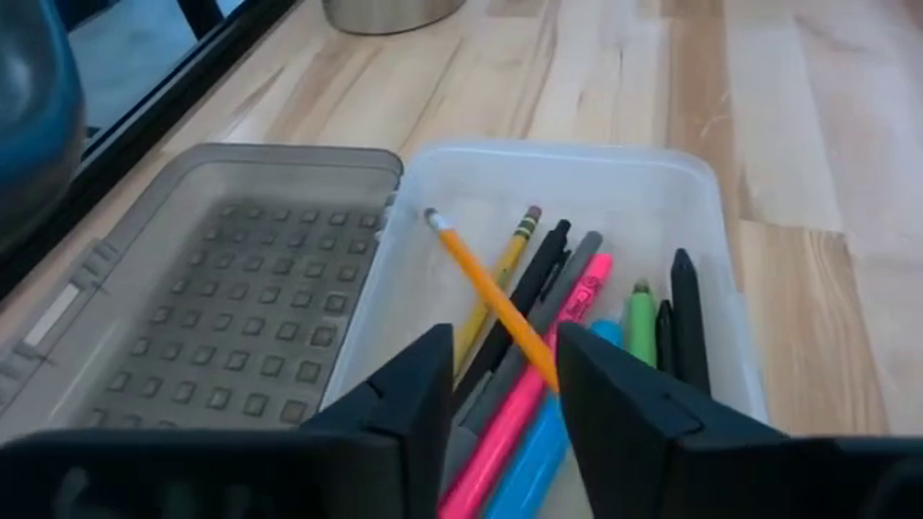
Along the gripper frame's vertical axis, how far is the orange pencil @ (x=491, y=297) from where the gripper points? down by 0.024 meters
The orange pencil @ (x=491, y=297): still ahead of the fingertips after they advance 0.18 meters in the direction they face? no
